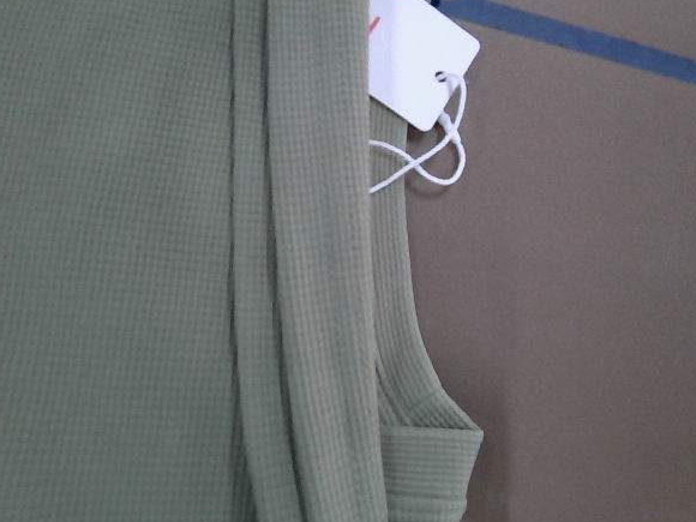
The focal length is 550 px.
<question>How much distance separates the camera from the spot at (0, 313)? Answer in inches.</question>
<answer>The camera is 5.7 in from the spot at (0, 313).</answer>
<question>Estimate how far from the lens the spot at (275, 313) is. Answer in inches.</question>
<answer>Around 6.3 in.</answer>
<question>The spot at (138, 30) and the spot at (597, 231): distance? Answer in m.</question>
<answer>It's about 0.159 m.</answer>
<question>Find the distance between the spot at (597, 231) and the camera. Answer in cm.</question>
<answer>That's 18.9 cm.</answer>
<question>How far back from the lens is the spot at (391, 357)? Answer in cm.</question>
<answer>It's about 16.6 cm away.</answer>
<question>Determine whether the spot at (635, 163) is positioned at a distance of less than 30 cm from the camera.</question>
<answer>yep</answer>
